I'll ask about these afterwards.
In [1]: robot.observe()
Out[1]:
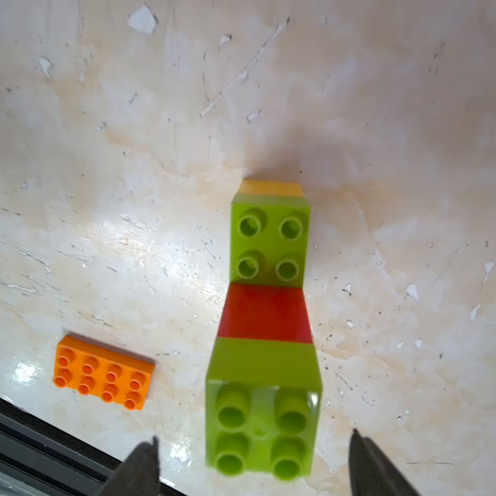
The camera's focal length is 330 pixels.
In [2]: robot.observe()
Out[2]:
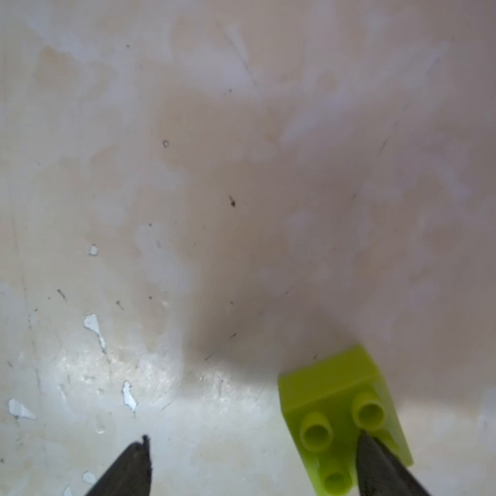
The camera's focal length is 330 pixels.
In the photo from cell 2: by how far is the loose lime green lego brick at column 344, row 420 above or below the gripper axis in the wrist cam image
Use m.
About 0.005 m up.
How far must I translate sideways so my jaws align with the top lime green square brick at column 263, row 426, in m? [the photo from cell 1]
Approximately 0.002 m right.
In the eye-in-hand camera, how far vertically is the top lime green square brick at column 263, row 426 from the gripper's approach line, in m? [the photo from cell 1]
A correction of 0.012 m up.
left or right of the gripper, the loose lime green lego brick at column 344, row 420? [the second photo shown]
Pretty sure it's right.
